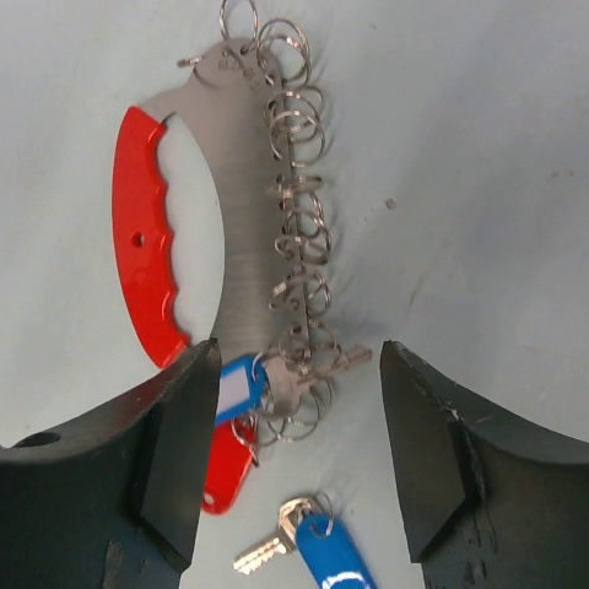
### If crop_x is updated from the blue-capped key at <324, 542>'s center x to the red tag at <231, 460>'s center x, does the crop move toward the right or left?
left

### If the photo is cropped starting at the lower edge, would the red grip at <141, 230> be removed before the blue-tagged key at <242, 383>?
no

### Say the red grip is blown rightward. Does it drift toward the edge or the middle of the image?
the middle

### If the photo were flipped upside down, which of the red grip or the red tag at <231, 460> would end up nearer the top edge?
the red tag

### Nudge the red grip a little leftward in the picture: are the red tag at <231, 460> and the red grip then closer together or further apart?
further apart

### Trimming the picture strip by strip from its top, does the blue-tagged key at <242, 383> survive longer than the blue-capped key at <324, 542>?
no

